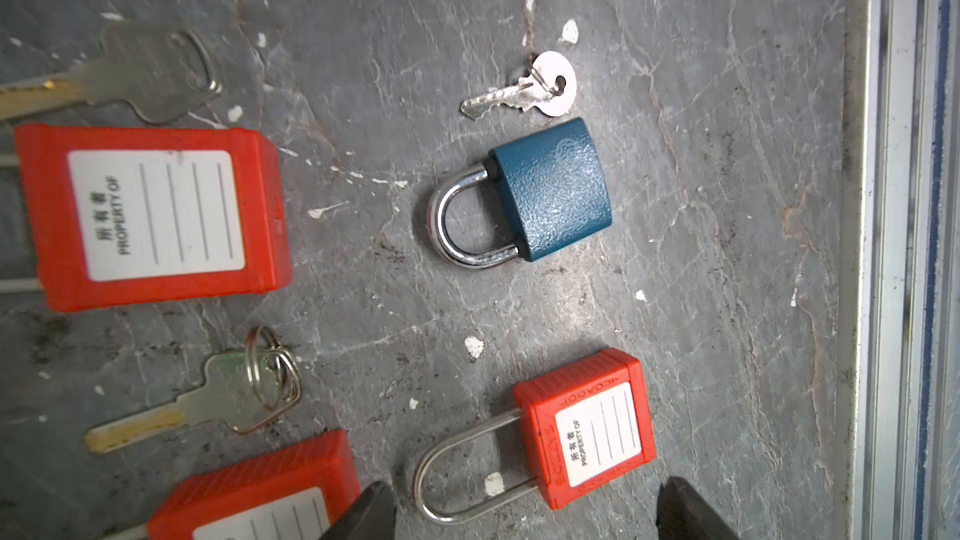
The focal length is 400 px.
With the photo rotated by two full turns, is the blue padlock @ [546, 173] to the right or left of the key @ [146, 70]?
[A] left
[B] right
[B]
In a coordinate system for this image where y increases upward, would the red padlock @ [581, 410] get a lower y value than the key @ [146, 70]?
[A] yes
[B] no
[A]
Which direction, left or right, must x grow across the image so that the blue padlock @ [546, 173] gets a smaller x than the key @ [146, 70]?
[A] right
[B] left
[B]
Scrolling through this picture from its lower end, which of the blue padlock @ [546, 173] or the key @ [146, 70] do you come across first?
[A] the key
[B] the blue padlock
[B]
